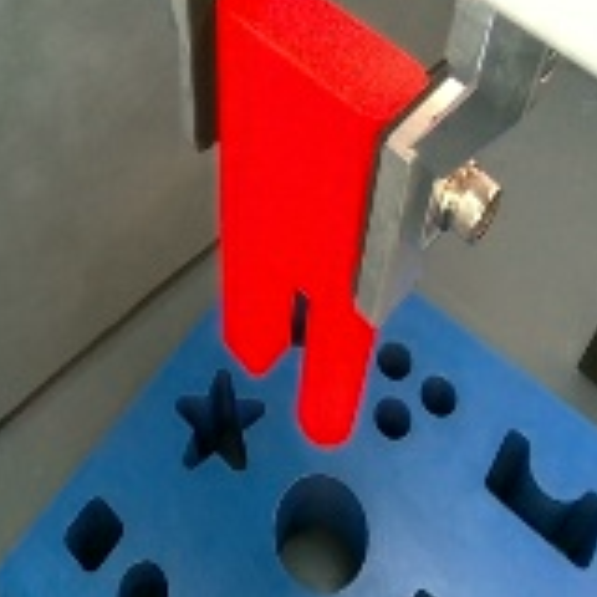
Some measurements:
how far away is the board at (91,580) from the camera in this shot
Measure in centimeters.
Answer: ~25.4 cm
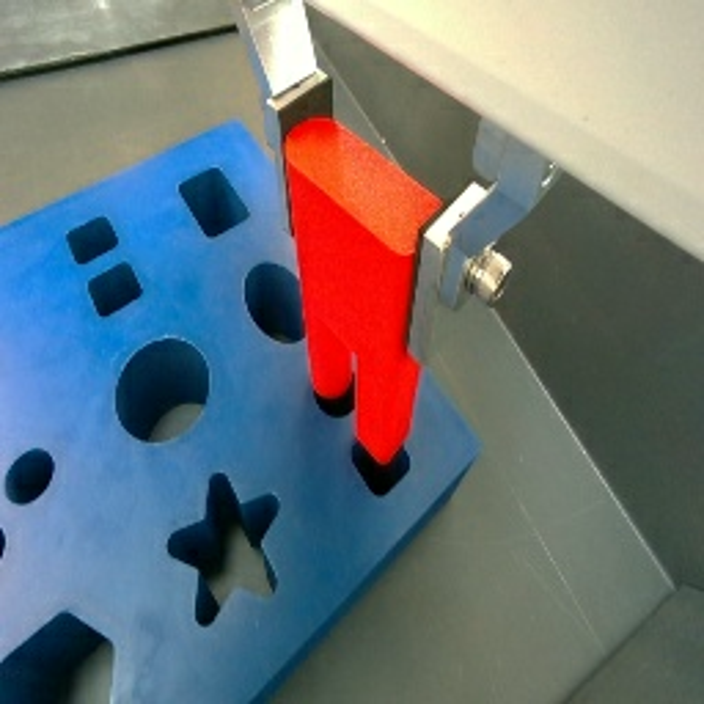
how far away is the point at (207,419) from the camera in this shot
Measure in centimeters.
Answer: ~19.8 cm
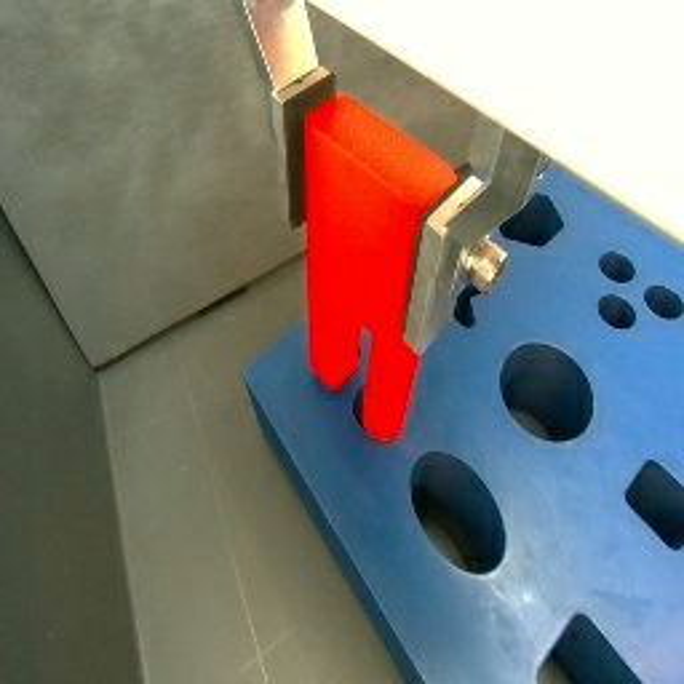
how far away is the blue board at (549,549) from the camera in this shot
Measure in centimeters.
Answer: ~16.8 cm
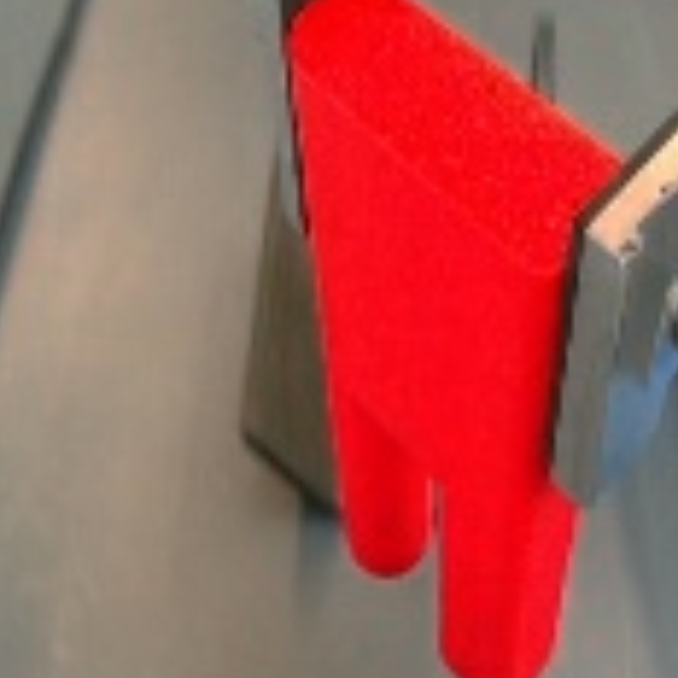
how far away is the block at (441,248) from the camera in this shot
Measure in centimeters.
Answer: ~12.4 cm
